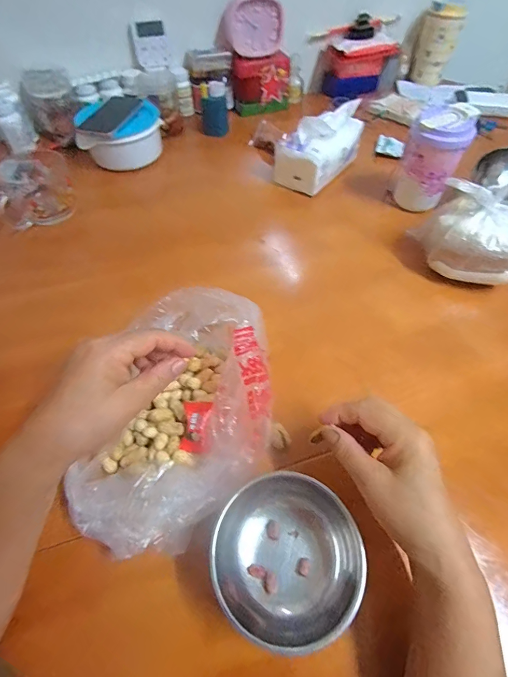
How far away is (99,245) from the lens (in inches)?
23.48

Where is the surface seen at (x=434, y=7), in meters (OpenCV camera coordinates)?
(0.443, -0.811, 0.853)

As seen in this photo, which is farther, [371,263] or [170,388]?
[371,263]

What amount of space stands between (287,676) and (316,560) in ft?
0.268

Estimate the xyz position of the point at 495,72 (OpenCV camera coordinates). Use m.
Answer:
(0.721, -0.794, 1.040)

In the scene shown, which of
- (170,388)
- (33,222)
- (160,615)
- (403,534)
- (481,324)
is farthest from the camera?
(33,222)

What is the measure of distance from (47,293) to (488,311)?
63.8cm

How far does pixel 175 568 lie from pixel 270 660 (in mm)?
101

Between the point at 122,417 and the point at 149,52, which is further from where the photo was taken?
the point at 149,52

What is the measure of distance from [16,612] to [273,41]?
3.501ft

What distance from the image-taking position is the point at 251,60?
2.607 feet

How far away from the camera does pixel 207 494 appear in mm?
305

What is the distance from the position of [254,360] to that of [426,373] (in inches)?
8.81

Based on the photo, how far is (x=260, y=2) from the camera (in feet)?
2.423

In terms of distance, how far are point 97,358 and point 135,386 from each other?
0.117ft

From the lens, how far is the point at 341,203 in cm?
63.6

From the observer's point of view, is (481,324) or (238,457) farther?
(481,324)

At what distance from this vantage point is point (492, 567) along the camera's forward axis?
1.031 ft

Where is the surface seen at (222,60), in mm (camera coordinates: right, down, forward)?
(-73, -638, 800)

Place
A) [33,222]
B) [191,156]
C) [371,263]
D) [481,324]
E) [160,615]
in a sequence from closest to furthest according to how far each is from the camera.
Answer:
1. [160,615]
2. [481,324]
3. [371,263]
4. [33,222]
5. [191,156]

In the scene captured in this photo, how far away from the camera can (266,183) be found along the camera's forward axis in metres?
0.660

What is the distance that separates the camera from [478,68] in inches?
41.19

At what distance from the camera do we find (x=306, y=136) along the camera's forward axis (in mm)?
599
